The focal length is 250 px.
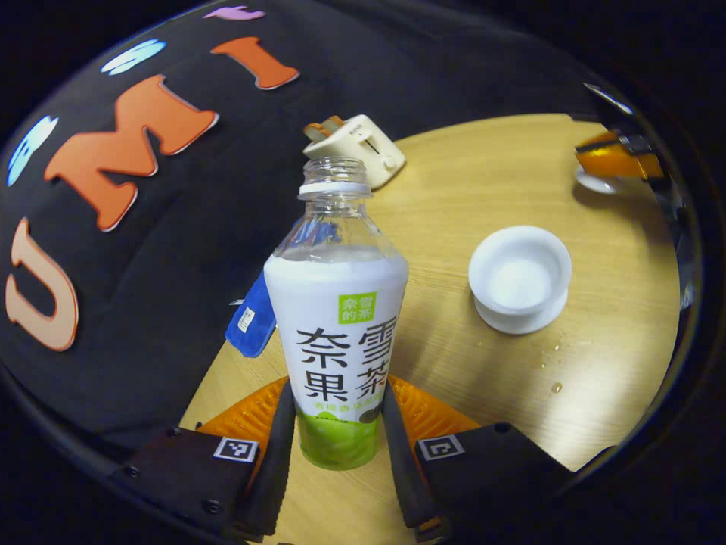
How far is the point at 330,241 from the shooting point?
84mm

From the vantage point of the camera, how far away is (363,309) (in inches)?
3.17

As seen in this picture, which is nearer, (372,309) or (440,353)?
(372,309)

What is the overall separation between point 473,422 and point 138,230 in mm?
602

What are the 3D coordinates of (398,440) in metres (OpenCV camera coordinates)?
(0.017, 0.076, 0.074)

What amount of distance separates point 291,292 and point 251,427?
0.071 m

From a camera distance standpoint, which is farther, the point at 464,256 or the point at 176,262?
the point at 176,262

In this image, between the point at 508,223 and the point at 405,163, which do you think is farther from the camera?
the point at 405,163

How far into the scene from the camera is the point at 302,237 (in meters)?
0.087

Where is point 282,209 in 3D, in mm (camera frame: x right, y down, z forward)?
(-201, -184, 571)

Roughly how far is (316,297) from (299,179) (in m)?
0.606

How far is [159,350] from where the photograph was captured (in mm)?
395

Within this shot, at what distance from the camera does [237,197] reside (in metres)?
0.481

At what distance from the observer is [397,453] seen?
66mm

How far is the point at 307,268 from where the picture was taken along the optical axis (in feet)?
0.252

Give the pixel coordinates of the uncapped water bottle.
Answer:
[336, 318]

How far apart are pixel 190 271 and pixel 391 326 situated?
523 mm

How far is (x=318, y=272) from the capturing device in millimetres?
76
